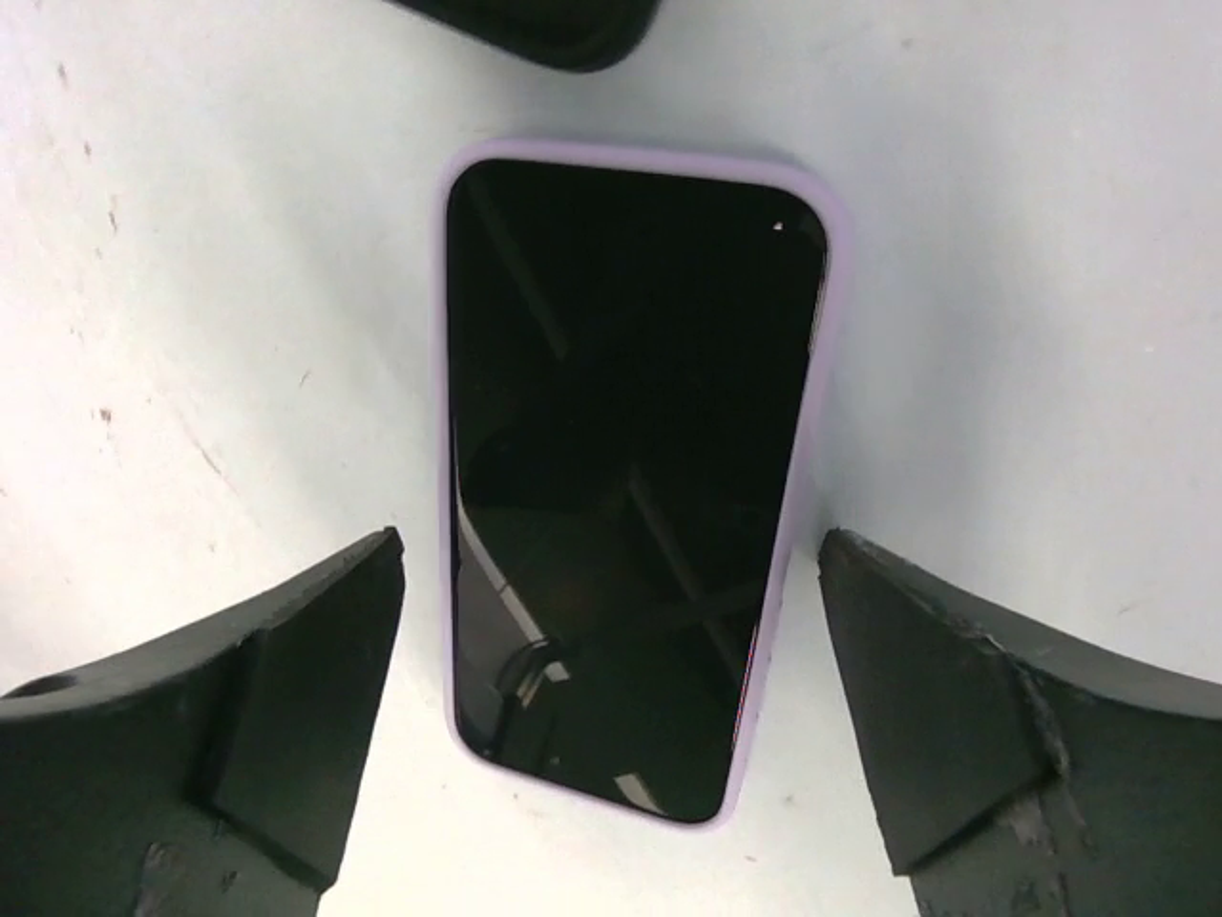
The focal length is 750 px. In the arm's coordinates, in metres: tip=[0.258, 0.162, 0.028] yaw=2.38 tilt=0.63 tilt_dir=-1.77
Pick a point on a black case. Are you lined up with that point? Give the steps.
Black case: pixel (583, 37)
Where the gripper would land if lowered vertically: (632, 525)
Gap right in the picture ~ -0.009 m
Gap up in the picture ~ 0.092 m
Picture right, in the arm's axes = (cos(yaw), sin(yaw)) = (cos(2.38), sin(2.38)) = (-0.724, 0.690)
Picture up, in the arm's axes = (-sin(yaw), cos(yaw)) = (-0.690, -0.724)
Move = gap right * picture right + gap up * picture up = -0.009 * (-0.724, 0.690) + 0.092 * (-0.690, -0.724) = (-0.057, -0.073) m
Target = tip + move = (0.258, 0.162) + (-0.057, -0.073) = (0.201, 0.089) m
Length of the move = sqrt((-0.057)**2 + (-0.073)**2) = 0.093 m
Lined up (within 0.02 m)? 0.093 >= 0.02, so no
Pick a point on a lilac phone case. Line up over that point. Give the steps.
Lilac phone case: pixel (791, 180)
Where the gripper would land if lowered vertically: (632, 525)
Gap right in the picture ~ 0.028 m
Gap up in the picture ~ 0.068 m
Picture right, in the arm's axes = (cos(yaw), sin(yaw)) = (cos(2.38), sin(2.38)) = (-0.724, 0.690)
Picture up, in the arm's axes = (-sin(yaw), cos(yaw)) = (-0.690, -0.724)
Move = gap right * picture right + gap up * picture up = 0.028 * (-0.724, 0.690) + 0.068 * (-0.690, -0.724) = (-0.067, -0.030) m
Target = tip + move = (0.258, 0.162) + (-0.067, -0.030) = (0.191, 0.132) m
Length of the move = sqrt((-0.067)**2 + (-0.030)**2) = 0.073 m
Already lined up (within 0.02 m)? 0.073 >= 0.02, so no
